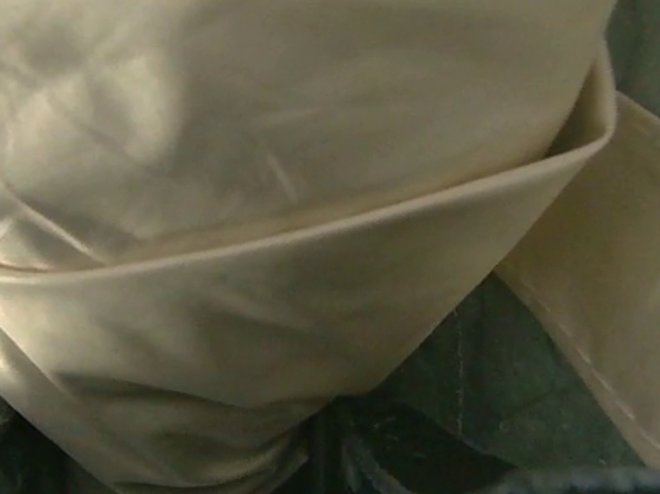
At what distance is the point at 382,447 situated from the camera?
3.02 inches

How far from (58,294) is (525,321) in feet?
0.193

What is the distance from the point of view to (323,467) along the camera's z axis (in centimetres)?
7.8

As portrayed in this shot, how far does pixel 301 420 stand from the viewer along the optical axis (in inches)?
3.77

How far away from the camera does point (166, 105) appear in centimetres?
5.9

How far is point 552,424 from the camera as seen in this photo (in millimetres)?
100

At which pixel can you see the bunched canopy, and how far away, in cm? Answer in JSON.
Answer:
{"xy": [194, 240], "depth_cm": 6.8}

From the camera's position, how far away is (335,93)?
0.203 ft

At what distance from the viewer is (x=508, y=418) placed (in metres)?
0.107

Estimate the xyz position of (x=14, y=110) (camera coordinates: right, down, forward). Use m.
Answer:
(-0.027, -0.012, 0.058)

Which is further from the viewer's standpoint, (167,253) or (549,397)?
(549,397)

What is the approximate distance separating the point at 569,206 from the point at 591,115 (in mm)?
19

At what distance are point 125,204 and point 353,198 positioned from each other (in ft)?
0.068

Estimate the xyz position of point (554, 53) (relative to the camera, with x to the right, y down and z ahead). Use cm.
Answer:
(1.8, -1.6, 6.3)

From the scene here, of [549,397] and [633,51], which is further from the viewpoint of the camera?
[549,397]

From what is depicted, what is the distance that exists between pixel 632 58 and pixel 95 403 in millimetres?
66

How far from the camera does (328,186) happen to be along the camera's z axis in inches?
2.62
